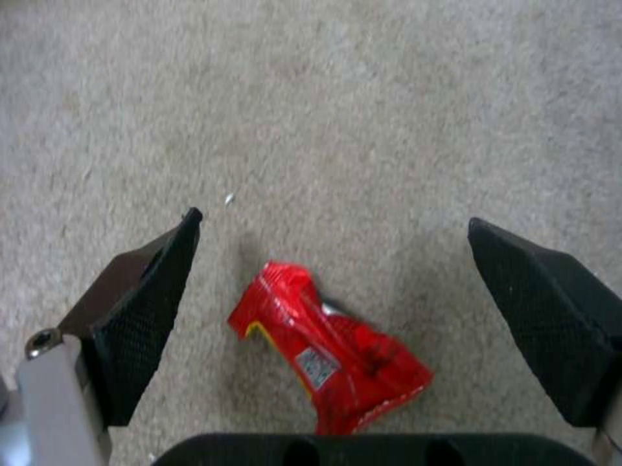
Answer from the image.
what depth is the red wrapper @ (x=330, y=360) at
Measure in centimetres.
Its depth is about 12.6 cm.
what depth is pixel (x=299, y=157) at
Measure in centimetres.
Its depth is about 16.5 cm.
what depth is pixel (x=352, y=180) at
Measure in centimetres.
Its depth is about 16.1 cm.
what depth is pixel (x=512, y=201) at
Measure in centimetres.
Its depth is about 15.6 cm.
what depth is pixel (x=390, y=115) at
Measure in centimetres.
Its depth is about 17.1 cm.
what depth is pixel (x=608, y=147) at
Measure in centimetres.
Its depth is about 16.5 cm.
